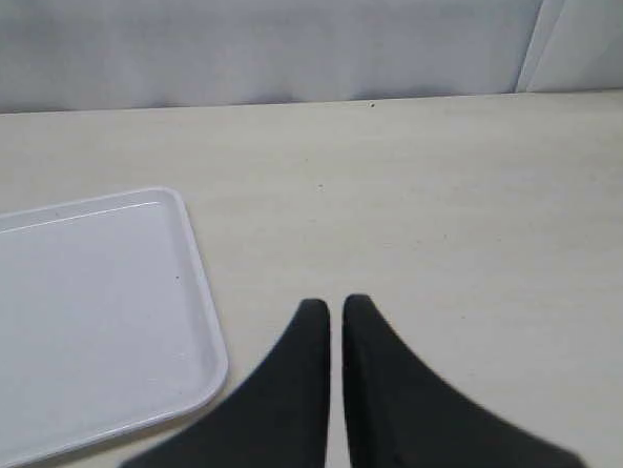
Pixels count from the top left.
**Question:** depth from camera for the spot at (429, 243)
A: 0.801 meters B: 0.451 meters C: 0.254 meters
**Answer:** B: 0.451 meters

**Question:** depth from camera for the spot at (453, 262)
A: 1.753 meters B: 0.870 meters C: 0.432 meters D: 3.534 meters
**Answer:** C: 0.432 meters

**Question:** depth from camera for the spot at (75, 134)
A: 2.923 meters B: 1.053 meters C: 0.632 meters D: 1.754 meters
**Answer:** C: 0.632 meters

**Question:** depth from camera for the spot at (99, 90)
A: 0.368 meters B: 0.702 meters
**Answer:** B: 0.702 meters

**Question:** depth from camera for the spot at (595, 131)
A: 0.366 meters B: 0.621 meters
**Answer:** B: 0.621 meters

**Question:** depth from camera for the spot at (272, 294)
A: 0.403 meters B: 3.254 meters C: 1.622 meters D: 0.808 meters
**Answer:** A: 0.403 meters

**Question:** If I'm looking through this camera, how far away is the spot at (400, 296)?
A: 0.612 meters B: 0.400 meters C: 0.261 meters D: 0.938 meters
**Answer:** B: 0.400 meters

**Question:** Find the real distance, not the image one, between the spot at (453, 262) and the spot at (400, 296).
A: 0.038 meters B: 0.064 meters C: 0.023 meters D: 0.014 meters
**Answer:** B: 0.064 meters

